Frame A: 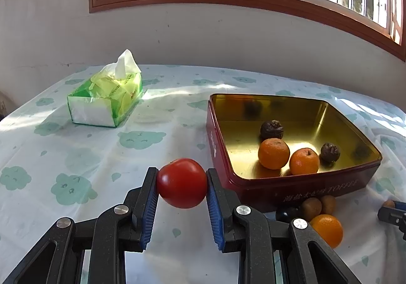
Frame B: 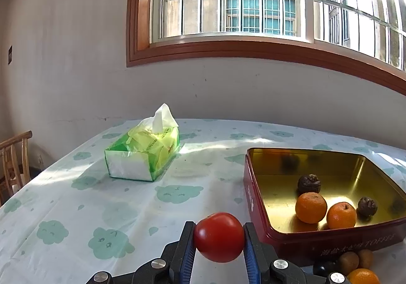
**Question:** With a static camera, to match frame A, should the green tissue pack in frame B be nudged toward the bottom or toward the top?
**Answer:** toward the top

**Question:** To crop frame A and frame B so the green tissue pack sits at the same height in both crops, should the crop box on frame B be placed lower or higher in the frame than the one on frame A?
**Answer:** lower

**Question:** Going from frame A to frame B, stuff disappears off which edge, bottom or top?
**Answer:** bottom

